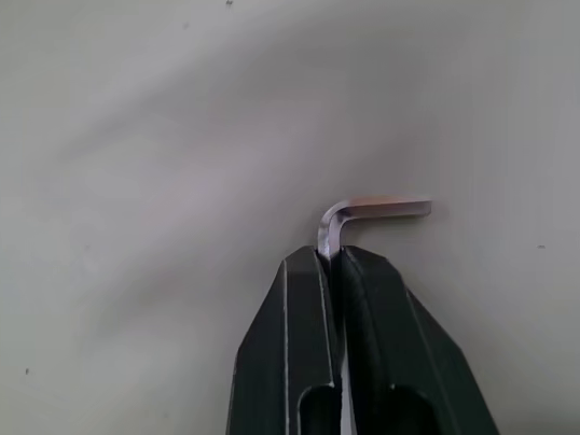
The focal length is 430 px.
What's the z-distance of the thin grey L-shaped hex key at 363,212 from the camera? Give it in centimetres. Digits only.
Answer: 10.2
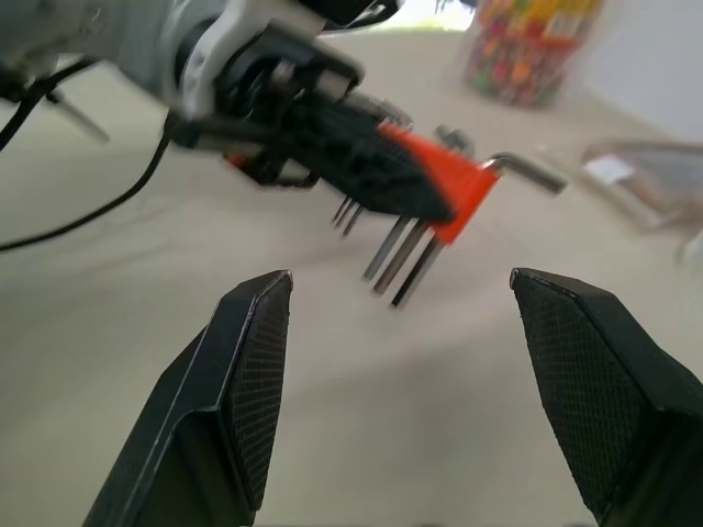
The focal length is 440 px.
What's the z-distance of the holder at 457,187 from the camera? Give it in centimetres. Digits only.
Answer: 16.2
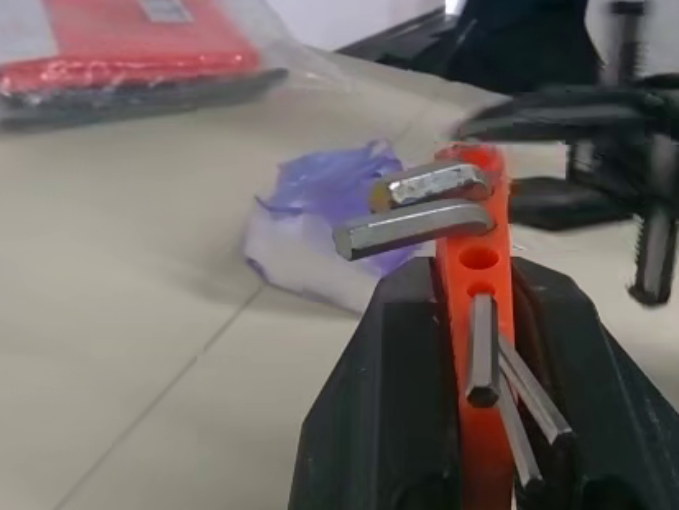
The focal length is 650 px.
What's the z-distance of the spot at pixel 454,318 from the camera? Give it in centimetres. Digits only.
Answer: 7.5
